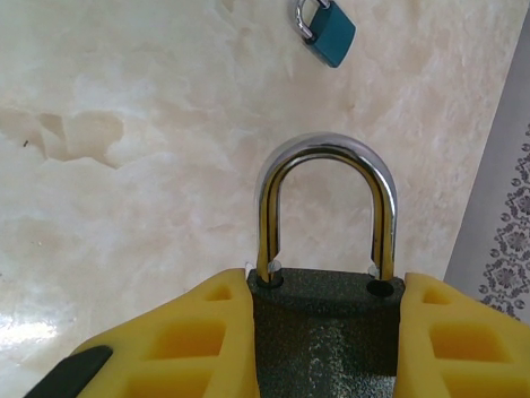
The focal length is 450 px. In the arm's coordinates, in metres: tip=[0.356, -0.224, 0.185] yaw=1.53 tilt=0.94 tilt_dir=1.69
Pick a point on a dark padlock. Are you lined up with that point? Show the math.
Dark padlock: at (326, 325)
Spot straight below the gripper: (12, 142)
Gap right in the image ≈ -0.012 m, ignoring height (the point only appears right of the landing spot because of the viewpoint)
Gap up in the image ≈ 0.008 m, ignoring height (the point only appears below the landing spot because of the viewpoint)
Image right, in the arm's axes = (cos(yaw), sin(yaw)) = (cos(1.53), sin(1.53)) = (0.041, 0.999)
Image up, in the arm's axes = (-sin(yaw), cos(yaw)) = (-0.999, 0.041)
Move = gap right · image right + gap up · image up = -0.012 · (0.041, 0.999) + 0.008 · (-0.999, 0.041) = (-0.008, -0.012) m
Goal = tip + move = (0.356, -0.224) + (-0.008, -0.012) = (0.348, -0.236) m
Distance to move = √((-0.008)² + (-0.012)²) = 0.014 m
Lined up (within 0.02 m)? 0.014 < 0.02, so yes
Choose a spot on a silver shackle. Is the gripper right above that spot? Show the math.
Silver shackle: at (328, 146)
Spot straight below the gripper: (12, 142)
Gap right in the image ≈ -0.004 m
Gap up in the image ≈ 0.037 m
Image right, in the arm's axes = (cos(yaw), sin(yaw)) = (cos(1.53), sin(1.53)) = (0.041, 0.999)
Image up, in the arm's axes = (-sin(yaw), cos(yaw)) = (-0.999, 0.041)
Move = gap right · image right + gap up · image up = -0.004 · (0.041, 0.999) + 0.037 · (-0.999, 0.041) = (-0.037, -0.002) m
Goal = tip + move = (0.356, -0.224) + (-0.037, -0.002) = (0.319, -0.226) m
Distance to move = √((-0.037)² + (-0.002)²) = 0.037 m
Lined up (within 0.02 m)? 0.037 ≥ 0.02, so no
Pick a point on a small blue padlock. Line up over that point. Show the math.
Small blue padlock: at (328, 34)
Spot straight below the gripper: (12, 142)
Gap right in the image ≈ 0.199 m
Gap up in the image ≈ 0.032 m
Image right, in the arm's axes = (cos(yaw), sin(yaw)) = (cos(1.53), sin(1.53)) = (0.041, 0.999)
Image up, in the arm's axes = (-sin(yaw), cos(yaw)) = (-0.999, 0.041)
Move = gap right · image right + gap up · image up = 0.199 · (0.041, 0.999) + 0.032 · (-0.999, 0.041) = (-0.024, 0.200) m
Goal = tip + move = (0.356, -0.224) + (-0.024, 0.200) = (0.332, -0.024) m
Distance to move = √((-0.024)² + 0.200²) = 0.201 m
Lined up to begin with (within 0.02 m)? 0.201 ≥ 0.02, so no
